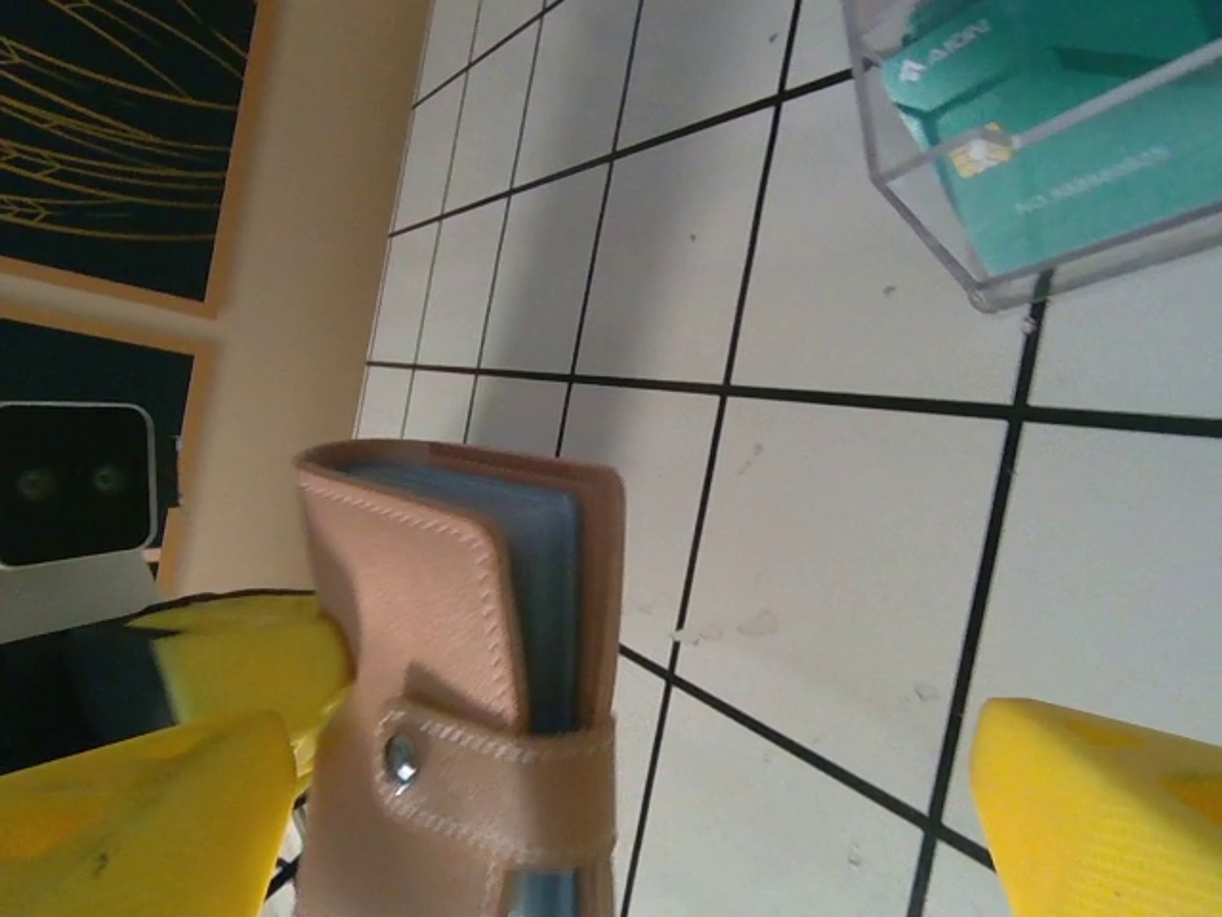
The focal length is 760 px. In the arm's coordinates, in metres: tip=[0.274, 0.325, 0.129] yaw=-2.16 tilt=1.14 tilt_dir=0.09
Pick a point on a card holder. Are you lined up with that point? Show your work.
Card holder: at (443, 803)
Where the gripper would land if it went straight down: (1070, 724)
Offset right in the picture ≈ -0.054 m
Offset up in the picture ≈ -0.011 m
Picture right, in the arm's axes = (cos(yaw), sin(yaw)) = (cos(-2.16), sin(-2.16)) = (-0.556, -0.831)
Picture up, in the arm's axes = (-sin(yaw), cos(yaw)) = (0.831, -0.556)
Move = offset right * picture right + offset up * picture up = -0.054 * (-0.556, -0.831) + (-0.011) * (0.831, -0.556) = (0.021, 0.051) m
New position = tip + move = (0.274, 0.325) + (0.021, 0.051) = (0.295, 0.376) m
Length of the move = sqrt(0.021^2 + 0.051^2) = 0.055 m
Lined up (within 0.02 m)? 0.055 >= 0.02, so no
